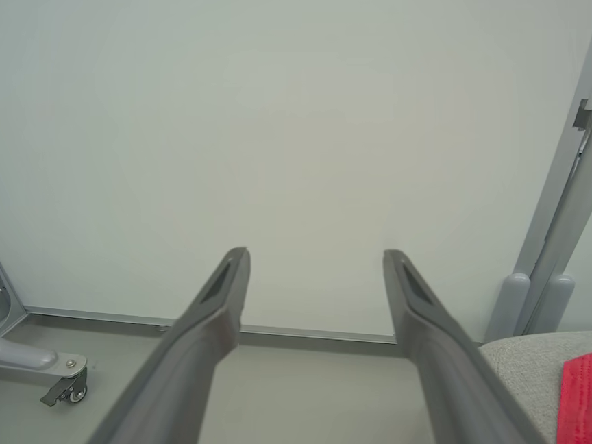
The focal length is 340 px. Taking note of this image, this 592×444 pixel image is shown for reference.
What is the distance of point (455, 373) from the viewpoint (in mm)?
65

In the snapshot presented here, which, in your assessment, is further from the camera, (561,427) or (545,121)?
(545,121)

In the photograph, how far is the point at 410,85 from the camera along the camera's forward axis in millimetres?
421

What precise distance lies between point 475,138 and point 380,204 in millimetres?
151

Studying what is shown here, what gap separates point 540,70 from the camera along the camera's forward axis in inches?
15.51

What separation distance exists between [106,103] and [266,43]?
24.4 cm

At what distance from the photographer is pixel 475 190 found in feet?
1.54

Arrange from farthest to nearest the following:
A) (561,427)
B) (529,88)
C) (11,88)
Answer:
1. (11,88)
2. (529,88)
3. (561,427)

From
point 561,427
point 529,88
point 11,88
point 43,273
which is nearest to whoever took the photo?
point 561,427

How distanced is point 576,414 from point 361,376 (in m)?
0.46

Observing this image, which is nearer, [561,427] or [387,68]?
[561,427]

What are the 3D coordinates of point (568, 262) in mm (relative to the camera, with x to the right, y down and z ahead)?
(421, 62, 498)

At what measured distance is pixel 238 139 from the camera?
0.48 m

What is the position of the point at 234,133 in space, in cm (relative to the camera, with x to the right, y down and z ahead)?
(-8.5, -12.3, 47.7)

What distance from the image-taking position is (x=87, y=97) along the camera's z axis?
0.48 meters

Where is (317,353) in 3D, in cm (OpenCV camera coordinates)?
(4.5, 26.6, 67.3)

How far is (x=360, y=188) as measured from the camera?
49.0 centimetres

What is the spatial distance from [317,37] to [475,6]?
0.18 meters

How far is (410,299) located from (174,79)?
465mm

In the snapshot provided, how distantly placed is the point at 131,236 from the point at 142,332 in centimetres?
27.3

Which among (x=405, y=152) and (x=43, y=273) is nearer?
(x=405, y=152)

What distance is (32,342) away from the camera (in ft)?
2.35

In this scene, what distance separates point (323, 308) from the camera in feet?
1.97
